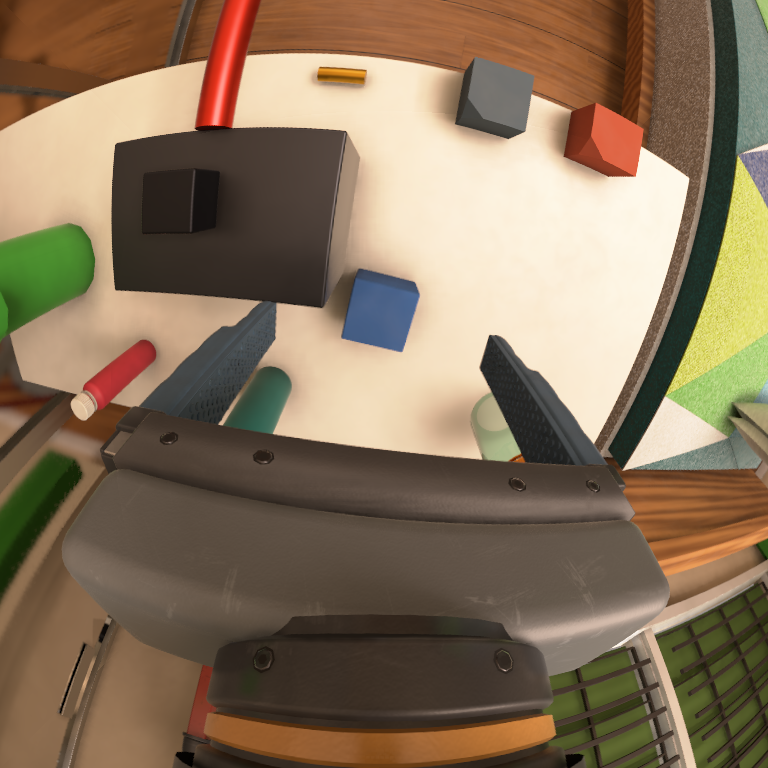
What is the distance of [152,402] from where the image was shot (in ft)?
0.311

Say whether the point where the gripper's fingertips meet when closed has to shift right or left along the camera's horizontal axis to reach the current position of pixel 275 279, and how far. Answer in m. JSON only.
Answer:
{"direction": "left", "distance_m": 0.071}

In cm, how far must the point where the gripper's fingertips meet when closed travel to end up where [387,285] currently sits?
10.7

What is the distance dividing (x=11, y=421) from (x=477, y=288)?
0.992 metres

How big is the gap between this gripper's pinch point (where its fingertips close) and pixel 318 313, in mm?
174

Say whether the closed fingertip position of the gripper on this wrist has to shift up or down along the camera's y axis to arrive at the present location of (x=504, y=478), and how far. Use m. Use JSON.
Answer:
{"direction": "down", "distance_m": 0.052}

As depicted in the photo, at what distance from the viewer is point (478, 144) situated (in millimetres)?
271

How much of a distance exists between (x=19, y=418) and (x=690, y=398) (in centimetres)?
171.3

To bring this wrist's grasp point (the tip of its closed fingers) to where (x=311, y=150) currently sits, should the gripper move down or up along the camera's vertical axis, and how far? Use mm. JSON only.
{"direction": "up", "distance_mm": 114}

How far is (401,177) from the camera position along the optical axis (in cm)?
29.0

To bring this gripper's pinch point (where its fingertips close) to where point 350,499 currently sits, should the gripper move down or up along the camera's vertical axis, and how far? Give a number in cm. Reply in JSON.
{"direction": "down", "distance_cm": 5.2}

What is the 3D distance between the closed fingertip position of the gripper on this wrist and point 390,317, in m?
0.108

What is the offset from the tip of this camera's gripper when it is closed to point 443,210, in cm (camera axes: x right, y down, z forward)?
(5.9, -13.9, 10.0)

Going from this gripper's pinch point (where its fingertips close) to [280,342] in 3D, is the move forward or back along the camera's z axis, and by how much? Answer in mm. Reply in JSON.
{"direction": "forward", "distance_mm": 169}

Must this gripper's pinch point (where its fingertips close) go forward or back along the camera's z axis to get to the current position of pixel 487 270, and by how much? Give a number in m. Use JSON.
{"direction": "forward", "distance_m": 0.129}

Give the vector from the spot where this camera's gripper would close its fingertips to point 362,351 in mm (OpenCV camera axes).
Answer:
(-22, -7, 175)

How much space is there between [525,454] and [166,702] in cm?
136.5

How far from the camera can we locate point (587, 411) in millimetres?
423

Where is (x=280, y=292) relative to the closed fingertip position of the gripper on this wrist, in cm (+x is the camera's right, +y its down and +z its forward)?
(-6.9, -3.3, 1.7)

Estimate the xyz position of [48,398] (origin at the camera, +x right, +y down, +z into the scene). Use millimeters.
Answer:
(-872, 38, 604)
